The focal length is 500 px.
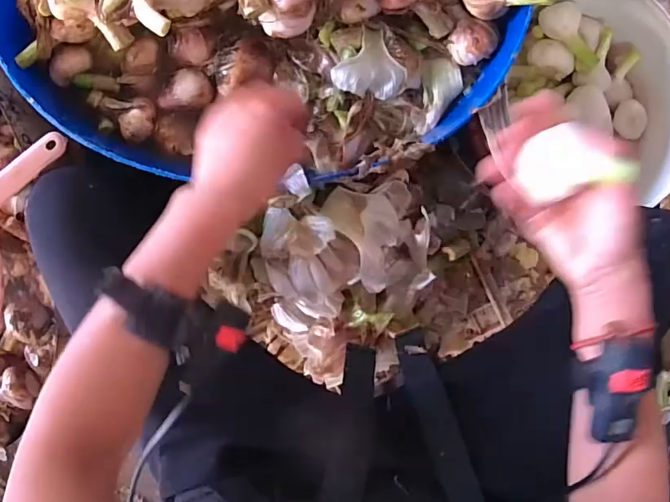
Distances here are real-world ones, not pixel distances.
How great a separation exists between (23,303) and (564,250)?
568 millimetres

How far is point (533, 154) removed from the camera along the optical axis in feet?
0.974

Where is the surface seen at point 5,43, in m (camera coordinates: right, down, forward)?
(-0.359, -0.210, 0.423)

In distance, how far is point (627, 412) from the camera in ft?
0.900

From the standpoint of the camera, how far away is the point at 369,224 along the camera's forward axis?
52.1cm

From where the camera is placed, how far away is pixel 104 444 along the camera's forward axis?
0.857 ft

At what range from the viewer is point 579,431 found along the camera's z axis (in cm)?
32.1

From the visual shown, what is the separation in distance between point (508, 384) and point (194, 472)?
30.1 centimetres

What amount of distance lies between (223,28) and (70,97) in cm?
18.9

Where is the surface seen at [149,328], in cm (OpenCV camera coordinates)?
(-11.8, 5.3, 30.7)

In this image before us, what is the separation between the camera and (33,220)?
1.342 feet

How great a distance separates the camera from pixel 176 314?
12.52 inches

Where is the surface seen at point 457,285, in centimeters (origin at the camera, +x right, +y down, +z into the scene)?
(15.9, 4.7, 64.3)

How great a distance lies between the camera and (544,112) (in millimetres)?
296

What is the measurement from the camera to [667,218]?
46.5 centimetres

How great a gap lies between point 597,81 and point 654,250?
0.944 ft
